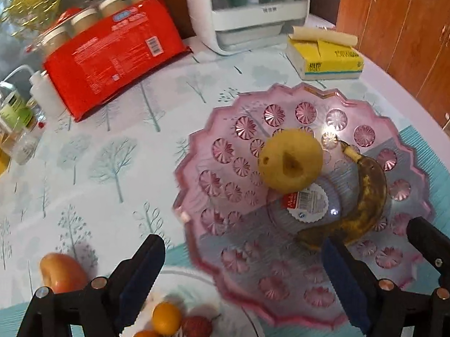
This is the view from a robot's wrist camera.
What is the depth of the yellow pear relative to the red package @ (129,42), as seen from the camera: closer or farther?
Closer
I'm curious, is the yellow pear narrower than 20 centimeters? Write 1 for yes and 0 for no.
1
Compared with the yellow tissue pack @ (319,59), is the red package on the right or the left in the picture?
Left
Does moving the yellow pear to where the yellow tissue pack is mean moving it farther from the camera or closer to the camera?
Farther
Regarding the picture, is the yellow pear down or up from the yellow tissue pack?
Down
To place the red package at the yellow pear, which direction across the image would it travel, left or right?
Right
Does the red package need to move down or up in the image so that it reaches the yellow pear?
Down
